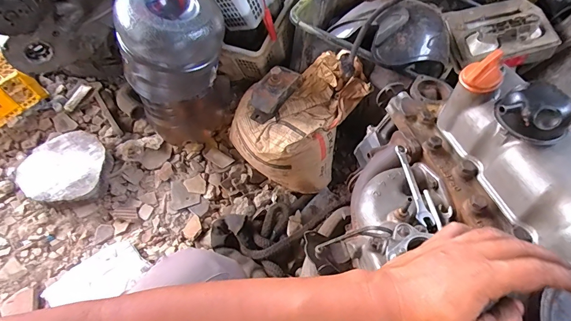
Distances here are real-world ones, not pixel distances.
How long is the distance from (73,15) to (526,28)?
1.219 metres

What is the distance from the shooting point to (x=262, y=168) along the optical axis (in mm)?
993

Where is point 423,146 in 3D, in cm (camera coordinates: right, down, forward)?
(21.3, -2.2, 54.1)

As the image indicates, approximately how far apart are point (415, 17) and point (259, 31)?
497mm

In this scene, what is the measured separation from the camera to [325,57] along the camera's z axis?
933 mm

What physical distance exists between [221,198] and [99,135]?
0.509 meters

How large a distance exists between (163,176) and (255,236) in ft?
1.282

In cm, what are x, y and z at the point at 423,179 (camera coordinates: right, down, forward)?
(20.5, 2.8, 52.1)

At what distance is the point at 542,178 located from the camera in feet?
1.362

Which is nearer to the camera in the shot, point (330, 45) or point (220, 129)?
point (330, 45)

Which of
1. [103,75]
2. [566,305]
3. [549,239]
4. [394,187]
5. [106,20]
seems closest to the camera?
[566,305]

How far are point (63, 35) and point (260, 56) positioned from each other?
585mm

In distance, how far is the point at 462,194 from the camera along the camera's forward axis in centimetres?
49.2

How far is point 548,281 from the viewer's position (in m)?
0.248

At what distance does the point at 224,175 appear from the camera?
3.653 ft

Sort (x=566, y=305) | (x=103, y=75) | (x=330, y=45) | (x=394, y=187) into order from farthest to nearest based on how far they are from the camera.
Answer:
(x=103, y=75) → (x=330, y=45) → (x=394, y=187) → (x=566, y=305)

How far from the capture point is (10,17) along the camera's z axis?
834 millimetres

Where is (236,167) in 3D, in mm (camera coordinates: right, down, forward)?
(-158, 21, 1126)

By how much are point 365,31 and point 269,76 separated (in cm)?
26.9

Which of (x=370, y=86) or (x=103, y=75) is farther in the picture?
(x=103, y=75)

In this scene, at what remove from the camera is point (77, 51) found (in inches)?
44.46

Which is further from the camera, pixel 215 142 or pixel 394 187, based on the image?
pixel 215 142

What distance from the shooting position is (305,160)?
3.093 feet
